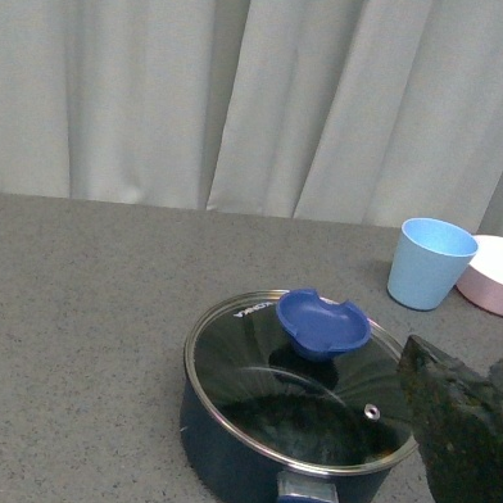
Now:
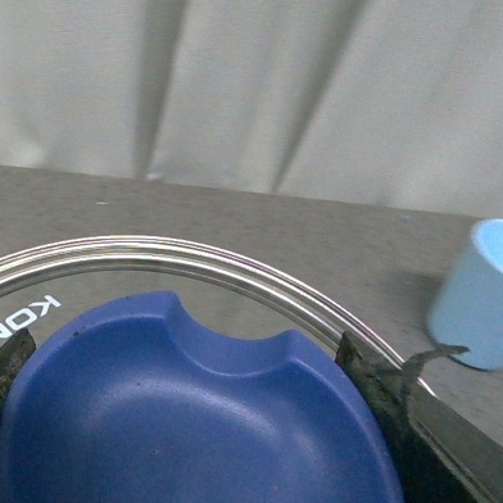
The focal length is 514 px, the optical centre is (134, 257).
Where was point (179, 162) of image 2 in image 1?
[227, 197]
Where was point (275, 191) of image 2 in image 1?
[291, 215]
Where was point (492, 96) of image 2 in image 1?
[427, 148]
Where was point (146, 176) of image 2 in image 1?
[206, 207]
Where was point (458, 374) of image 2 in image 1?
[406, 314]
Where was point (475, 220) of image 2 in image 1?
hidden
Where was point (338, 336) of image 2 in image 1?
on the gripper
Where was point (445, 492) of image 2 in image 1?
on the gripper
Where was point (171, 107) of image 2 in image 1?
[221, 162]
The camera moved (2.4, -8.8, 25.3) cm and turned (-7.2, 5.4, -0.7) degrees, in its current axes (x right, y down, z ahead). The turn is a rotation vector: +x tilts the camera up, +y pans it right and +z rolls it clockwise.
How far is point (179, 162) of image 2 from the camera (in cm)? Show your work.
Match in image 1: (227, 197)
Lens distortion: small
With the camera's turn undone = (227, 197) rotated by (7.2, -5.4, 0.7) degrees = (180, 132)
Shift in y = 132 - 162 = -30 px
Pixels from centre = 132 - 257 = -125 px
Depth = (focal length × move down - pixels from centre × move ahead) / shift = (514 × (-8.8) - (-125) × 25.3) / (-30) = (-4523.2 - (-3162.5)) / (-30) = -1360.7 / (-30) = 45.4 cm
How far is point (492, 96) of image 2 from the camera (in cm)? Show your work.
Match in image 1: (427, 148)
Lens distortion: small
With the camera's turn undone = (427, 148) rotated by (7.2, -5.4, 0.7) degrees = (376, 89)
Shift in x = 376 - 492 = -116 px
Pixels from centre = 376 - 134 = 242 px
Depth = (focal length × move right - pixels from centre × move ahead) / shift = (514 × 2.4 - 242 × 25.3) / (-116) = (1233.6 - 6122.6) / (-116) = -4889 / (-116) = 42.1 cm
